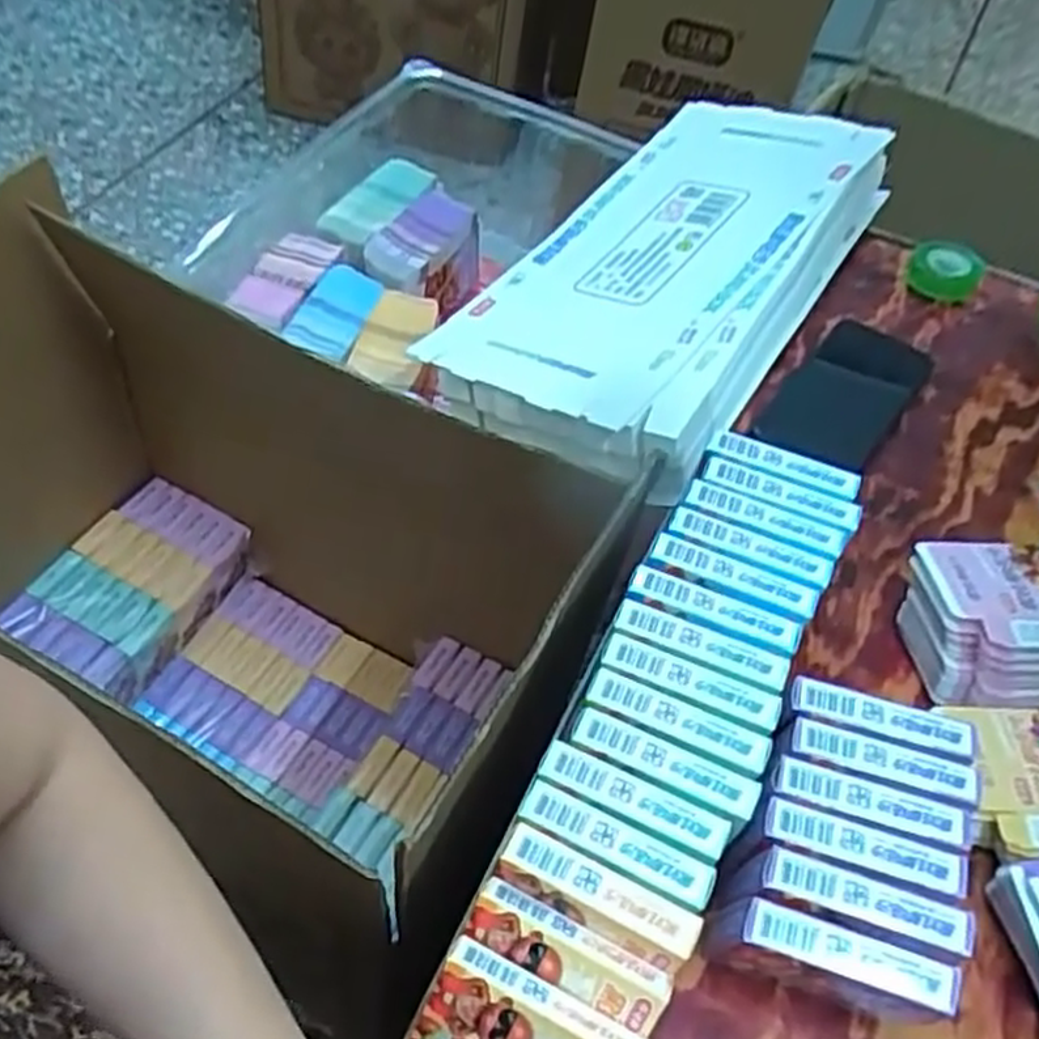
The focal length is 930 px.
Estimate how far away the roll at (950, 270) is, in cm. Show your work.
Opposite edges: (904, 272), (985, 272)
Physical span ≈ 6.6 cm
Span in the image = 985 − 904 = 81 px
Distance = focal length × physical span ÷ span in the image = 930 × 6.6 ÷ 81 = 75.8 cm
